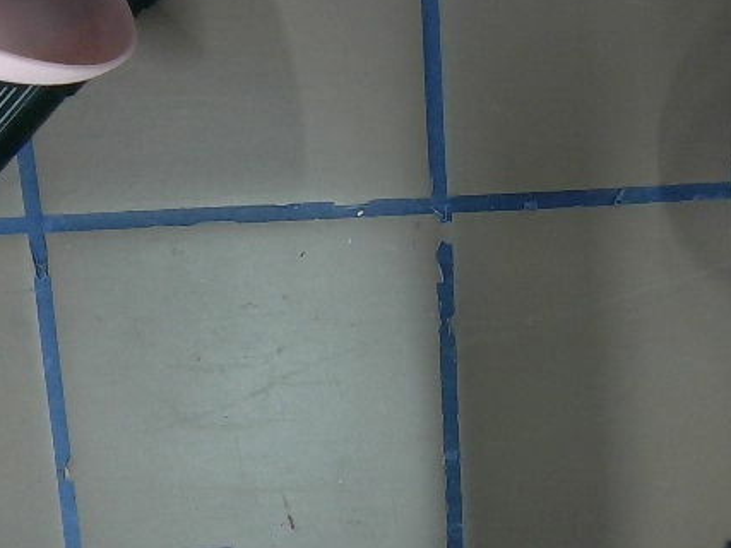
### how far is the point at (x=370, y=410) from the point at (x=334, y=165) in real life
around 0.151 m

### Tell me the distance between the point at (x=478, y=79) and the point at (x=473, y=399).
around 0.192 m

### Depth reading at the point at (x=367, y=317)?
around 0.482 m

### In this picture, how far from the camera is the point at (x=478, y=79)?
around 0.449 m

### Depth estimate for the point at (x=38, y=538), please.
around 0.524 m

### Tell me the distance between the camera and the point at (x=334, y=165).
around 0.464 m

### Distance of the point at (x=473, y=399) from the lens?
around 0.491 m

